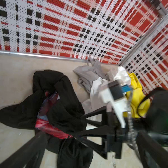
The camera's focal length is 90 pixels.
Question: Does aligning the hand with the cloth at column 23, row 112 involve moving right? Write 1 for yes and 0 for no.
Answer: 0

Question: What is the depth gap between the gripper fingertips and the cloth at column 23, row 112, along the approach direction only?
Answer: About 18 centimeters, forward only.

